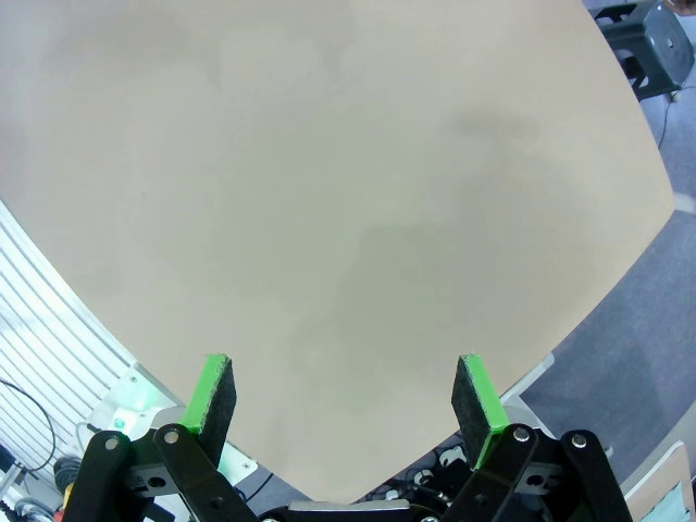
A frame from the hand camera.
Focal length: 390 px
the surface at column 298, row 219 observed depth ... 13.0 inches
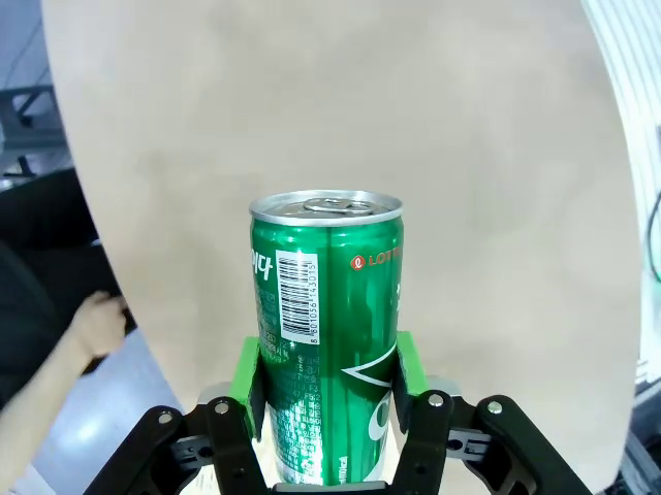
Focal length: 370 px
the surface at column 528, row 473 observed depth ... 2.8 inches
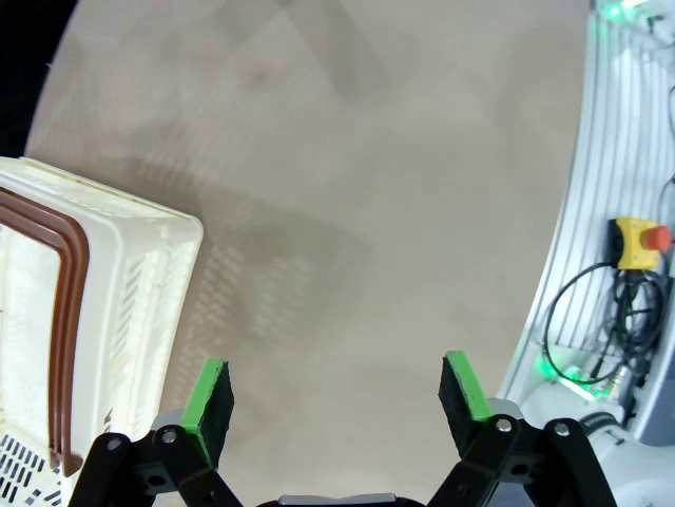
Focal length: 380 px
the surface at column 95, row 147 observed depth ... 13.0 inches
